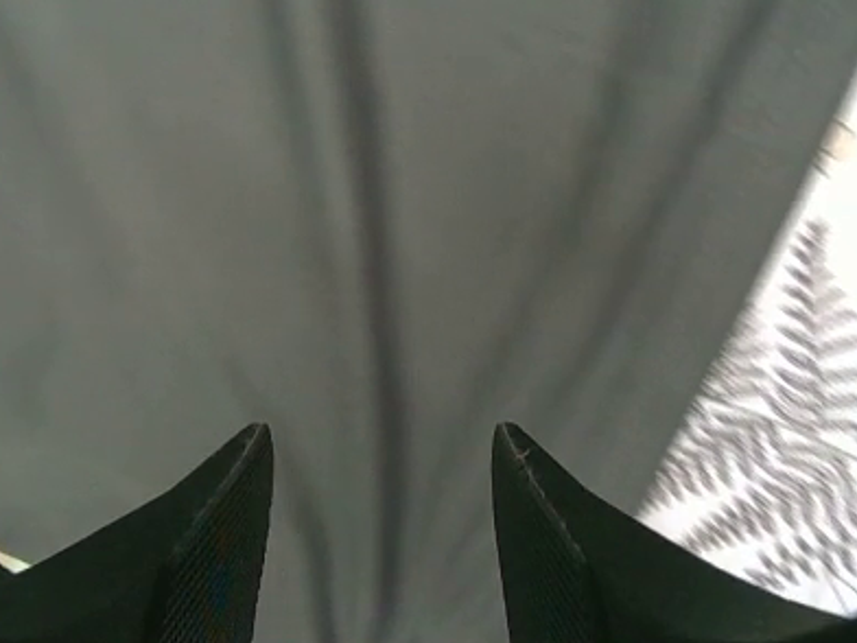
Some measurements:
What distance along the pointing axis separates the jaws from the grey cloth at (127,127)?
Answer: Approximately 10.7 cm.
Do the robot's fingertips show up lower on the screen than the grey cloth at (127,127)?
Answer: Yes.
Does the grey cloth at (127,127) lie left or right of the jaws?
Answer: Left.
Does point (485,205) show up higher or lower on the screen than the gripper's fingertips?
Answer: Higher.
